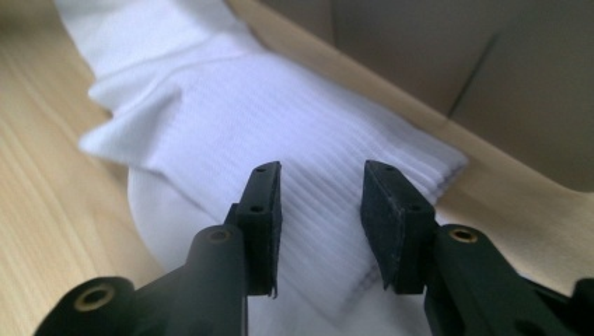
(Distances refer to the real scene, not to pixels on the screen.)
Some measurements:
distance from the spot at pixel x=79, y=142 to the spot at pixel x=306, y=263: 134mm
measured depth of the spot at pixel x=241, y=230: 71mm
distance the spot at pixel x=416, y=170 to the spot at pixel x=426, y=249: 30mm
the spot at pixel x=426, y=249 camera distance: 71mm
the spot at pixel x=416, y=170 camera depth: 93mm
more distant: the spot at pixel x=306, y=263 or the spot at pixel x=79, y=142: the spot at pixel x=79, y=142
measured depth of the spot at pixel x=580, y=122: 82mm
